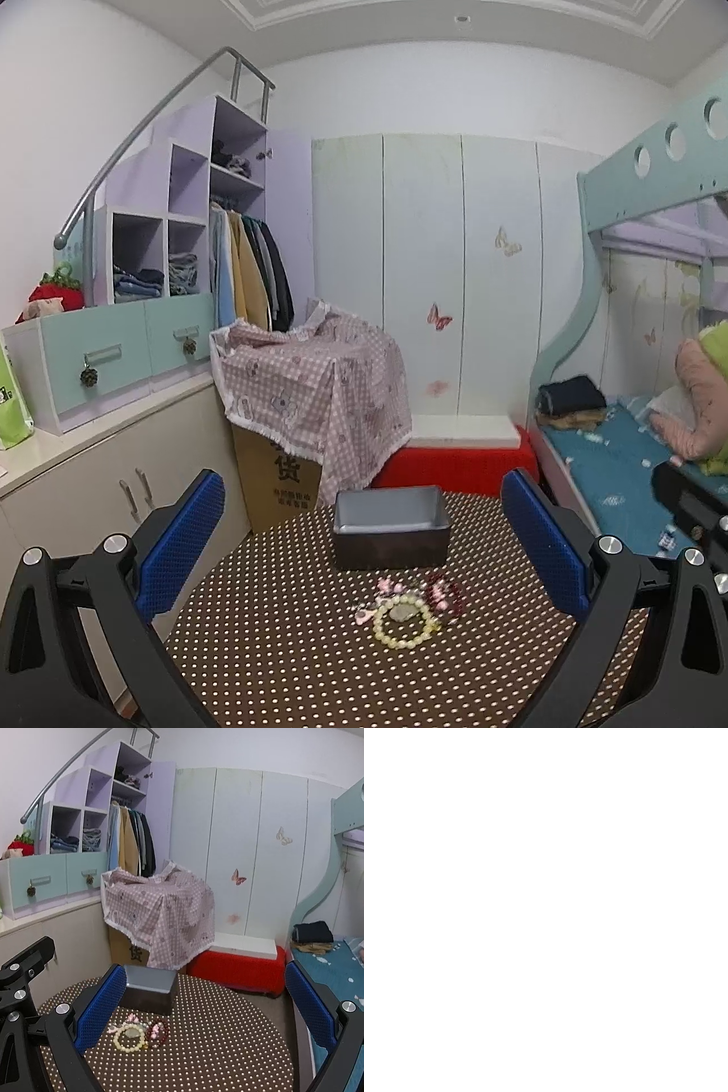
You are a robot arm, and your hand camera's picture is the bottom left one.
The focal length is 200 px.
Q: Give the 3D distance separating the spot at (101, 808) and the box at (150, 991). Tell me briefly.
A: Looks like 1.36 m.
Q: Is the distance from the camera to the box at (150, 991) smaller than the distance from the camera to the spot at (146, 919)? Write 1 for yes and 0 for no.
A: 1
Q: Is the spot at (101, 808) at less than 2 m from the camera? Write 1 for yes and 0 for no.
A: 1
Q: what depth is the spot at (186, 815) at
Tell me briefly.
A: Its depth is about 1.67 m.
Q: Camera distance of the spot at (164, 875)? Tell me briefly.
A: Depth: 1.68 m.
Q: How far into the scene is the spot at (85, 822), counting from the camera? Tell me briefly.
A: It's about 1.24 m away.
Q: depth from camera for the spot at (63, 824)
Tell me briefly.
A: The depth is 1.12 m.
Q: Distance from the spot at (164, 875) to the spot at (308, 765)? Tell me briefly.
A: Best guess: 1.64 m.
